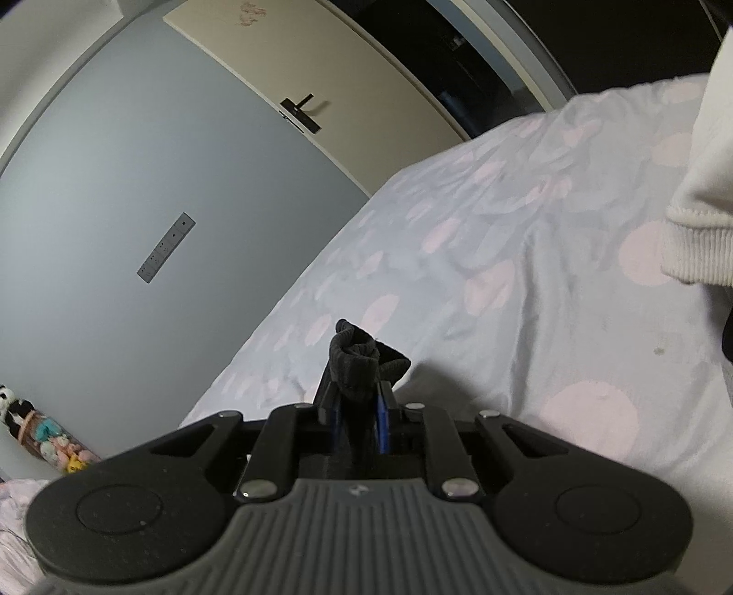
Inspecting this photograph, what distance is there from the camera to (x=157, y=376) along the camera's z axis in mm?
1603

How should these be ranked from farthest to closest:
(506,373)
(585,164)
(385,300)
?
(385,300) > (585,164) > (506,373)

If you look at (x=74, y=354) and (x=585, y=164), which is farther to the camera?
(x=74, y=354)

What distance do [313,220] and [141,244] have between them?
37.16 inches

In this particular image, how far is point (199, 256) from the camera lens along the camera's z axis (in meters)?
1.60

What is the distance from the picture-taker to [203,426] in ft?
0.26

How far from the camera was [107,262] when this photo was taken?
56.22 inches

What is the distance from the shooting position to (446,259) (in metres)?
0.41

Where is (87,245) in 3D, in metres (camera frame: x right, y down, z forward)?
(-1.500, -0.343, 1.365)

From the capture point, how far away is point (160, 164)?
144.0 cm

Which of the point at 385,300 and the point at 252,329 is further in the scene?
the point at 252,329

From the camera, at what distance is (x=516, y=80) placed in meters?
2.34

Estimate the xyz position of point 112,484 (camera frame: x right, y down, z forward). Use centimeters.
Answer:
(-5.0, 3.4, 4.7)

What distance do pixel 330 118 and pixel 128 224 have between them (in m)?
1.22

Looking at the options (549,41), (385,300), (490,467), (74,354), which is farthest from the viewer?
(74,354)

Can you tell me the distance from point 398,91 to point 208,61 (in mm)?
1135

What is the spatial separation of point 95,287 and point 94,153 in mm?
751

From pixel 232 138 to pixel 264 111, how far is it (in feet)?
0.74

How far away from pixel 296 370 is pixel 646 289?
473 millimetres

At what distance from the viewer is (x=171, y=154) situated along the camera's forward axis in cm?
144.9

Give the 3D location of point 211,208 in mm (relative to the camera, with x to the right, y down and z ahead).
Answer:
(-794, -516, 1582)

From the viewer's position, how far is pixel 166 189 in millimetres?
1481

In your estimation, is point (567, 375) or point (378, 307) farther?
point (378, 307)
